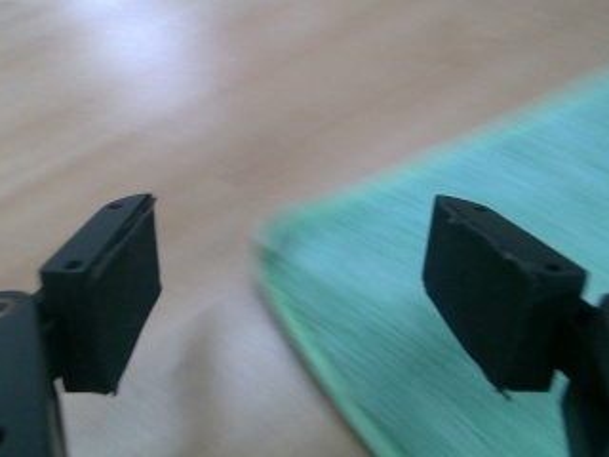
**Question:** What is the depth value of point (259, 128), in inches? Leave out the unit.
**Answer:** 7

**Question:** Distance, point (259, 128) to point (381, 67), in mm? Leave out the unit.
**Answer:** 69

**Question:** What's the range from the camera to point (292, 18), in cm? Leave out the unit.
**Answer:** 21

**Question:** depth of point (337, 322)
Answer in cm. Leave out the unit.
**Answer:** 14

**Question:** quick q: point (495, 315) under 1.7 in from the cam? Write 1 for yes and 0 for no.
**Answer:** 0

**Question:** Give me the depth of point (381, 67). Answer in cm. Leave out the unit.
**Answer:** 20

